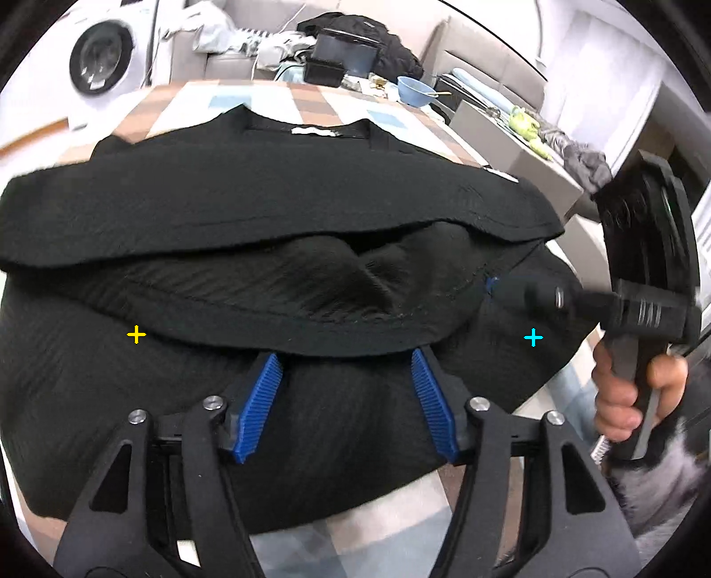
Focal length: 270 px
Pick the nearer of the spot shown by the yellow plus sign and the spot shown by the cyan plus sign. The spot shown by the yellow plus sign
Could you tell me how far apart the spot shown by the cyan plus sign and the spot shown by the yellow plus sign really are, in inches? 10.6 inches
